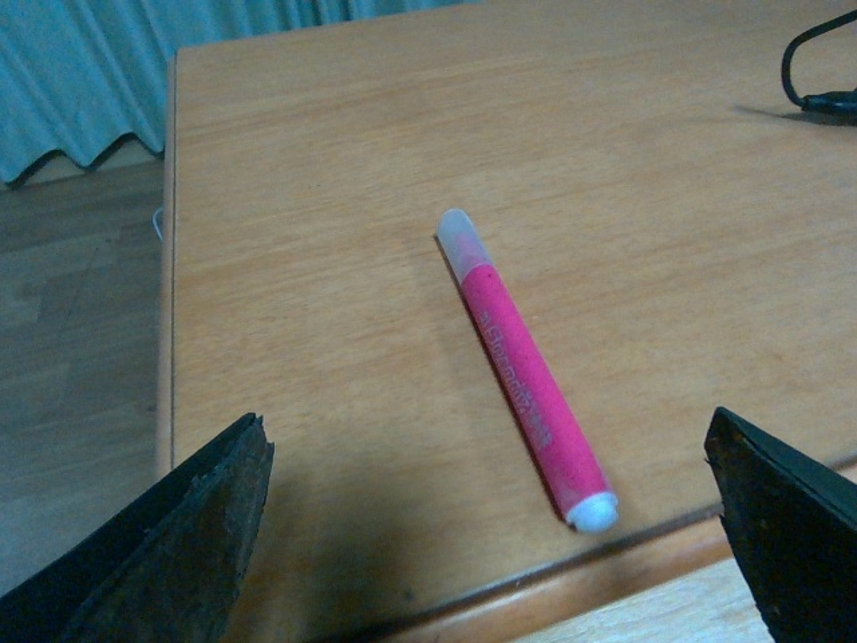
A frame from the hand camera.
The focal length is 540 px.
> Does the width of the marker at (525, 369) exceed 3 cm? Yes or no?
no
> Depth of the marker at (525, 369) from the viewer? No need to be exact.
The marker at (525, 369) sits 16 cm from the camera.
